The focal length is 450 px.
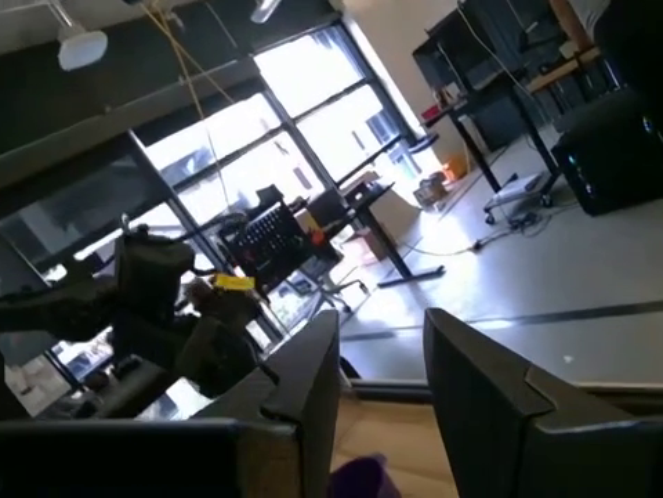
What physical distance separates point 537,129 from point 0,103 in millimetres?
3948

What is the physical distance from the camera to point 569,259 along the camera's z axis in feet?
7.853

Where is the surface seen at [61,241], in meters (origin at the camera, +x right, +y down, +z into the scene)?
(-1.946, -0.055, 3.282)

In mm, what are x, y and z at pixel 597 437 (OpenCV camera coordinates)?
(28, 20, 47)

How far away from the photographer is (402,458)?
519mm

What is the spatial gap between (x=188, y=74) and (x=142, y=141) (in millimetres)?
727

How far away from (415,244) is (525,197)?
1.224m

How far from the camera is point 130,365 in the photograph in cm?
130.4

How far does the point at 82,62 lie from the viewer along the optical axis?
9.109 feet

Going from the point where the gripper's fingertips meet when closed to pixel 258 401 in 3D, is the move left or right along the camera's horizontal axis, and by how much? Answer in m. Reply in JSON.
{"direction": "left", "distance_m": 0.024}

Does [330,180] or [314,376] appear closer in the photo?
[314,376]

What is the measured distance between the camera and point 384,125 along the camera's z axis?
4.894 metres

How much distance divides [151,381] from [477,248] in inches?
106.82

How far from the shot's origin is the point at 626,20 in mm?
2214

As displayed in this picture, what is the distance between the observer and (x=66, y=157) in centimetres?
331.2

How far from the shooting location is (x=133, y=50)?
11.973ft

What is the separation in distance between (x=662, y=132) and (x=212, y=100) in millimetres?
3328

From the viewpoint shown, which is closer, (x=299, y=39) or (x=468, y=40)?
(x=468, y=40)

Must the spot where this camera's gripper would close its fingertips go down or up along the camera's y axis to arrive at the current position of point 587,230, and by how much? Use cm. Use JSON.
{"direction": "up", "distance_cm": 12.7}

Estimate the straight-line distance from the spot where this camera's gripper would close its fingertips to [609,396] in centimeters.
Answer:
39.0

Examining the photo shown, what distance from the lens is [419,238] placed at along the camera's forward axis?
429.5 cm

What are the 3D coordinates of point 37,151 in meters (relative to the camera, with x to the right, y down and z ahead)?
(-2.074, -0.689, 3.218)

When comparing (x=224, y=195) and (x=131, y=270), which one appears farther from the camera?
(x=224, y=195)

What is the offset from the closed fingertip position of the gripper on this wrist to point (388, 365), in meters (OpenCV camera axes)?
(0.326, 0.668, 2.528)

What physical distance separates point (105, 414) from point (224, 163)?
315.3 cm

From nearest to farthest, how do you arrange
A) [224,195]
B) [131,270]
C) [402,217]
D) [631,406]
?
[631,406] < [131,270] < [224,195] < [402,217]

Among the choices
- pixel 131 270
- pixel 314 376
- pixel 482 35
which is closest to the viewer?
pixel 314 376
